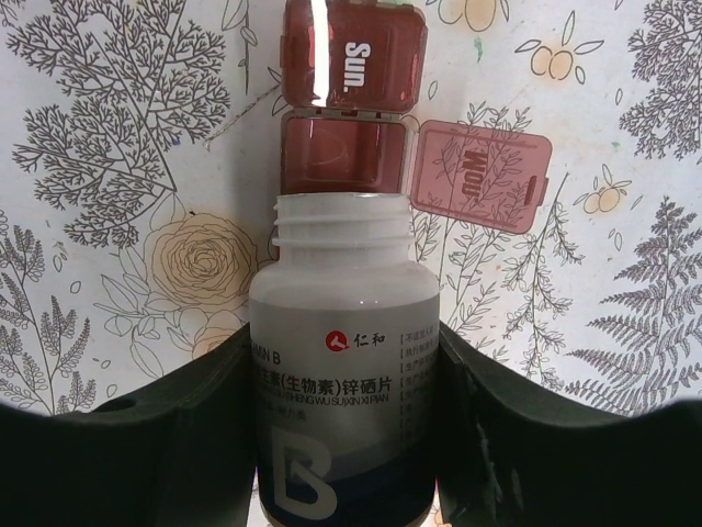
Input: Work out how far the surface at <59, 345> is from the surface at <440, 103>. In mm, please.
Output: Roughly 166 millimeters.
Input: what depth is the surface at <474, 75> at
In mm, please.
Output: Somewhere near 147 millimeters.
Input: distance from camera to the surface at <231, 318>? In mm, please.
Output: That's 170 millimeters.
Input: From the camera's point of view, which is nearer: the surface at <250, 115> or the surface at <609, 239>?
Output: The surface at <250, 115> is in front.
